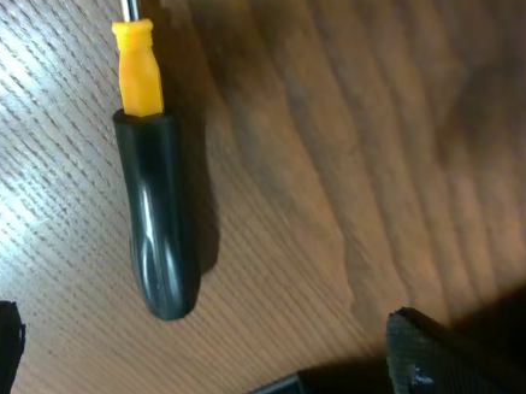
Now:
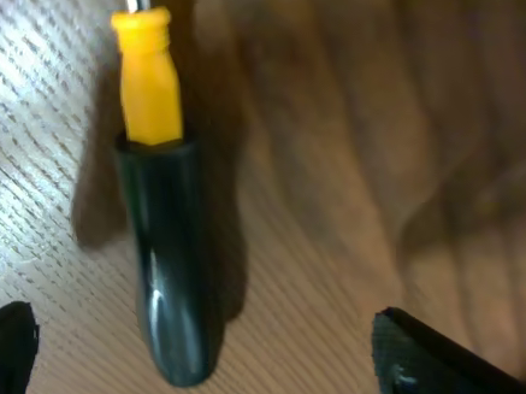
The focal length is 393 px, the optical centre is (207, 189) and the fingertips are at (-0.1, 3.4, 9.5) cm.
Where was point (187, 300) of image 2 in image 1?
[170, 238]
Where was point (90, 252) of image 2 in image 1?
[93, 212]
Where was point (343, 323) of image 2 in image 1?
[300, 273]
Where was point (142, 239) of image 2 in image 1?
[135, 190]
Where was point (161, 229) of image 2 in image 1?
[150, 181]
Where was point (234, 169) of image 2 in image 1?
[204, 142]
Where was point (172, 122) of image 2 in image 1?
[156, 100]
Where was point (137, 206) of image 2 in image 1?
[130, 165]
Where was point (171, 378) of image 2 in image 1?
[158, 313]
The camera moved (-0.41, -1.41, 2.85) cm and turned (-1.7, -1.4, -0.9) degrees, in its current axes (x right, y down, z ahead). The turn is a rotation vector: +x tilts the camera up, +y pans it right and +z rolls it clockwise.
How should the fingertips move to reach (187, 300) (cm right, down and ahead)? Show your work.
Match in image 1: (170, 238)
Lens distortion: small
Without the rotation = (170, 238) rotated by (1.7, 1.4, 0.9) degrees = (179, 226)
Shift in y = 226 - 300 = -74 px
Pixels from centre = 226 - 189 = 37 px
Depth = (focal length · move down - pixels from centre · move ahead) / shift = (393 · (-1.41) - 37 · 2.85) / (-74) = (-554.13 - 105.45) / (-74) = -659.58 / (-74) = 8.9 cm
Right of the camera = (x - centre x) · depth / focal length = (187 - 207) · 8.9 / 393 = -0.5 cm
Down from the camera = (y - centre y) · depth / focal length = (300 - 189) · 8.9 / 393 = 2.5 cm
From the fingertips = (right, down, depth) - fingertips = (-0.5, 2.5, 8.9) - (-0.1, 3.4, 9.5) = (-0.4, -0.9, -0.6) cm
Between the fingers? maybe
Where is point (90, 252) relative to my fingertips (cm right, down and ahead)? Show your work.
Match in image 1: (93, 212)
Lens distortion: small
Without the rotation = (93, 212) rotated by (1.7, 1.4, 0.9) degrees = (103, 198)
Shift in y = 198 - 252 = -54 px
Pixels from centre = 198 - 189 = 9 px
Depth = (focal length · move down - pixels from centre · move ahead) / shift = (393 · (-1.41) - 9 · 2.85) / (-54) = (-554.13 - 25.65) / (-54) = -579.78 / (-54) = 10.7 cm
Right of the camera = (x - centre x) · depth / focal length = (90 - 207) · 10.7 / 393 = -3.2 cm
Down from the camera = (y - centre y) · depth / focal length = (252 - 189) · 10.7 / 393 = 1.7 cm
From the fingertips = (right, down, depth) - fingertips = (-3.2, 1.7, 10.7) - (-0.1, 3.4, 9.5) = (-3.1, -1.7, 1.2) cm
Between the fingers? no
